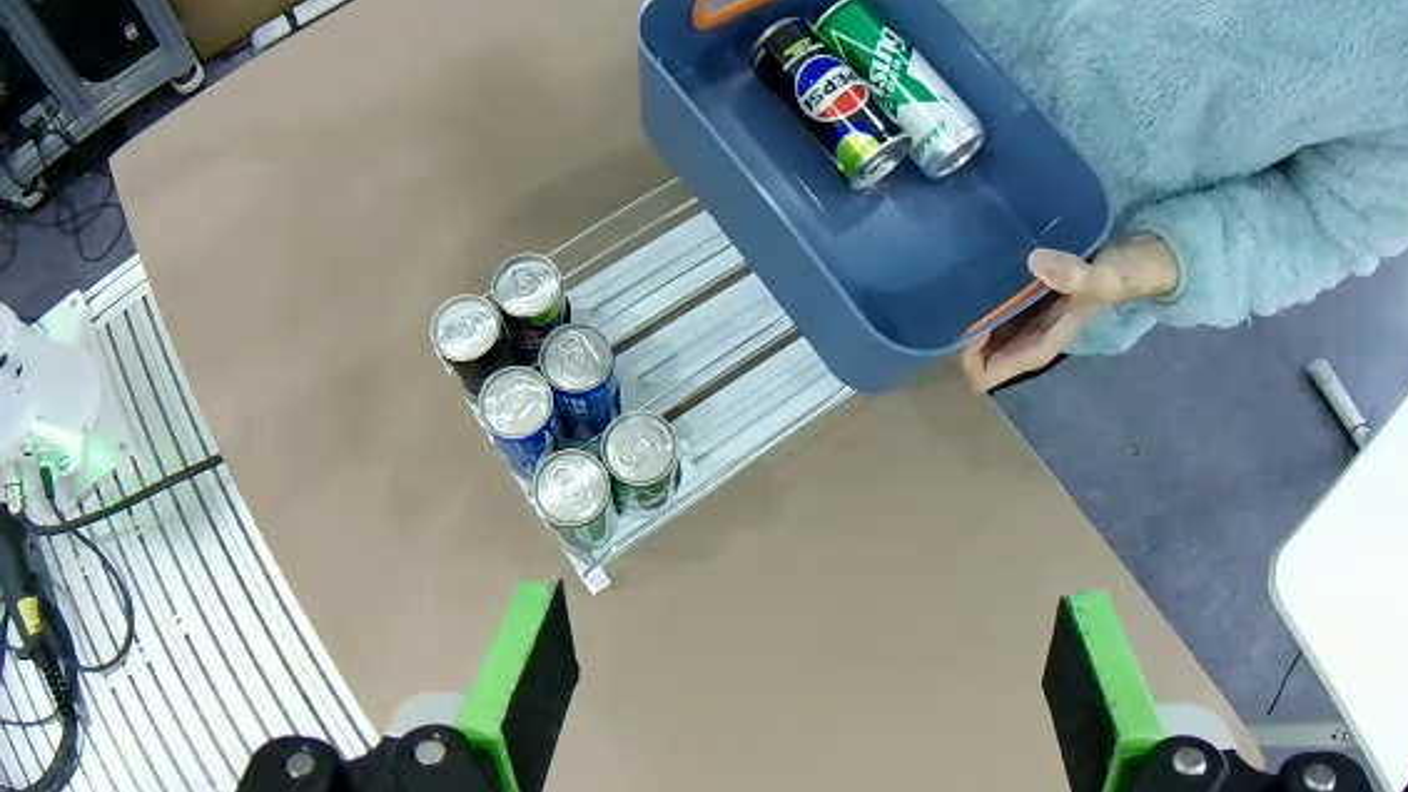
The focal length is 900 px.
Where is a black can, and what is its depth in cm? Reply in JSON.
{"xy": [801, 68], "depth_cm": 55.3}
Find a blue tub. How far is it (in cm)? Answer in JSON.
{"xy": [888, 275], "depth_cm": 56.6}
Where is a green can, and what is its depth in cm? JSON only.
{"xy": [915, 98], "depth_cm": 55.7}
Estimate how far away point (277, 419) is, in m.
0.696
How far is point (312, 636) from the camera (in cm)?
75.5
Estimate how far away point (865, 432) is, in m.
0.768
